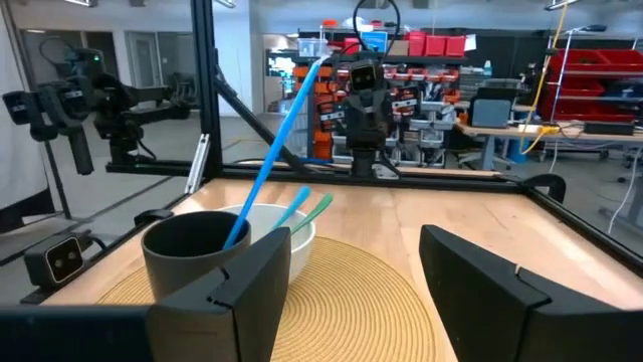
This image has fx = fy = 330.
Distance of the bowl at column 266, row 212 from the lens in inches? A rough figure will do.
17

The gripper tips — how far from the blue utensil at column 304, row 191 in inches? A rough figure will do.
13

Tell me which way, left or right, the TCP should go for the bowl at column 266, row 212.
left

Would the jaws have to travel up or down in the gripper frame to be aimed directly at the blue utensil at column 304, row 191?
down

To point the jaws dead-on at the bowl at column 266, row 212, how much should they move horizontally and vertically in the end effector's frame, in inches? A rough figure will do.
3 to the left, then 5 down

